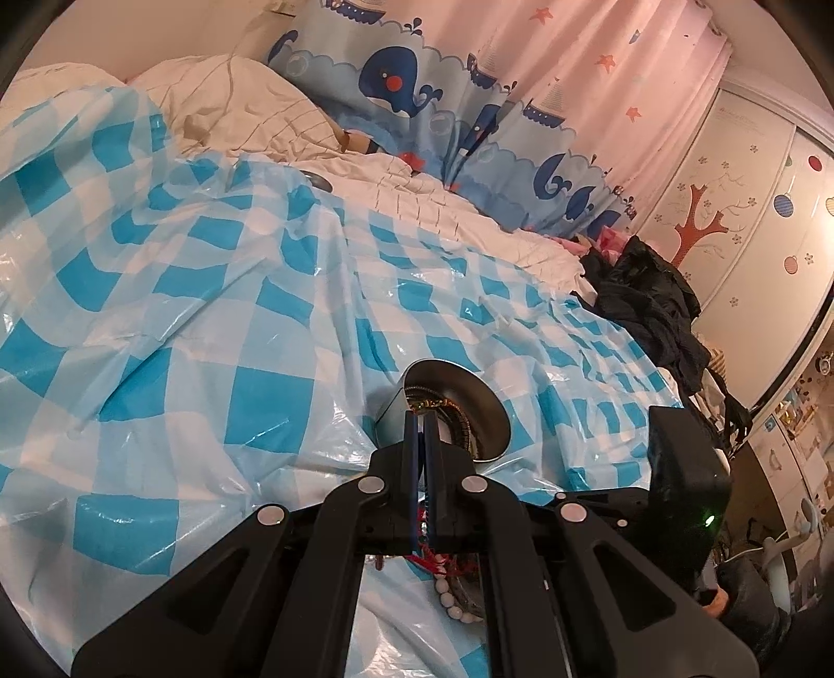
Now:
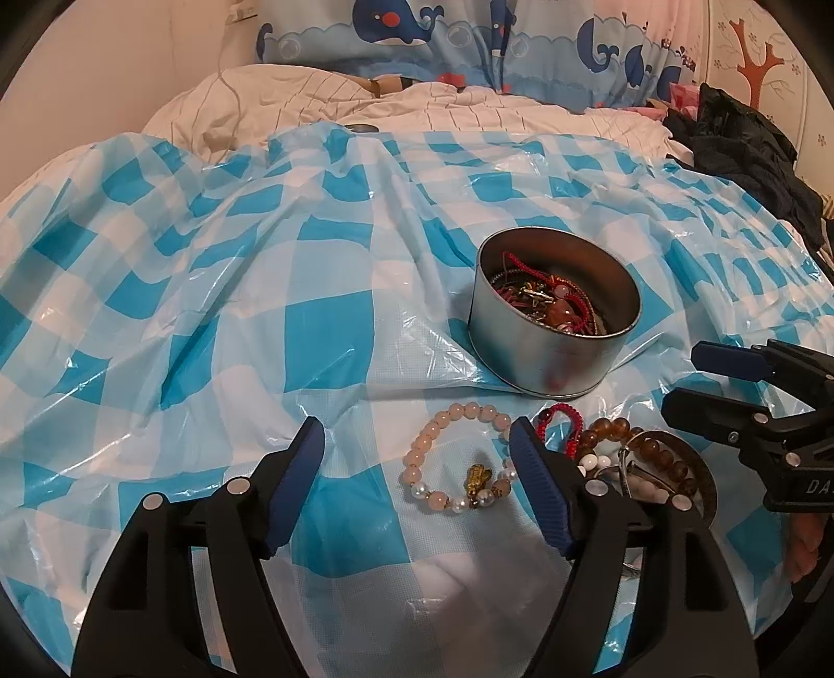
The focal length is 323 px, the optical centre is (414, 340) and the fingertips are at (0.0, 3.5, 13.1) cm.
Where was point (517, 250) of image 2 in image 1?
[425, 374]
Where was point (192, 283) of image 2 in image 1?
[157, 309]
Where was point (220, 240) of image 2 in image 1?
[182, 263]
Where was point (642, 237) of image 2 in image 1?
[525, 377]
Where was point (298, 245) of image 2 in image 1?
[256, 310]
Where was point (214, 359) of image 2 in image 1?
[167, 394]
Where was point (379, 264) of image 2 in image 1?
[316, 351]
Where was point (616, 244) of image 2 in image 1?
[502, 379]
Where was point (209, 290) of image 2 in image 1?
[171, 323]
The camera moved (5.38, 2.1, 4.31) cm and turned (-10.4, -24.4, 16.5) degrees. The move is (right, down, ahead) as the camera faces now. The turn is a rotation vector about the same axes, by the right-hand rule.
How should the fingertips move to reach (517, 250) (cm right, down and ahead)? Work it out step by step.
In image 1: (425, 374)
Lens distortion: too large to triangulate
Depth by eye: about 20.0 cm
Right of the camera: about 6.8 cm
Down from the camera: about -6.0 cm
From the fingertips = (right, down, depth) - fingertips = (6.8, -6.0, 20.0) - (0.0, 3.5, 13.1) = (6.8, -9.5, 6.9) cm
If I closed now, would that point be between the fingertips? no
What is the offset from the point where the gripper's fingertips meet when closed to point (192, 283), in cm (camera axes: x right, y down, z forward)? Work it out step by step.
In image 1: (157, 309)
Lens distortion: too large to triangulate
Depth by eye: about 17.8 cm
Right of the camera: about -15.0 cm
Down from the camera: about -3.8 cm
From the fingertips = (right, down, depth) - fingertips = (-15.0, -3.8, 17.8) - (0.0, 3.5, 13.1) = (-15.0, -7.3, 4.7) cm
If I closed now, would that point be between the fingertips? no
